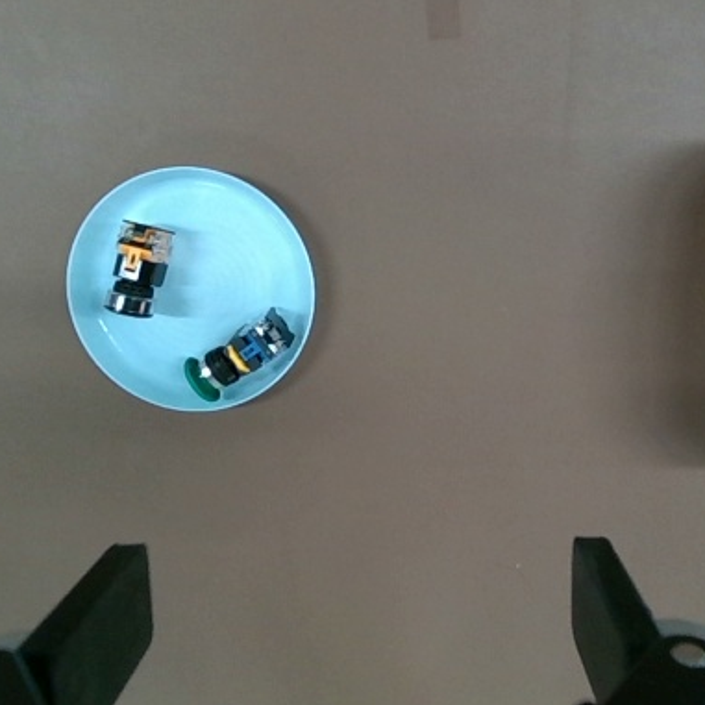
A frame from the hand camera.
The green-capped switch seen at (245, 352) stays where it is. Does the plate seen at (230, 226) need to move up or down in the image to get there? down
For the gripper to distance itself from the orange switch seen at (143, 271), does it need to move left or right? right
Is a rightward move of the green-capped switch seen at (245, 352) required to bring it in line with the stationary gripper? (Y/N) Y.
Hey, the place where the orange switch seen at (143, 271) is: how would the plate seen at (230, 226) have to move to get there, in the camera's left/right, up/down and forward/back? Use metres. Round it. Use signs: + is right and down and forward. -0.06, +0.03, -0.03
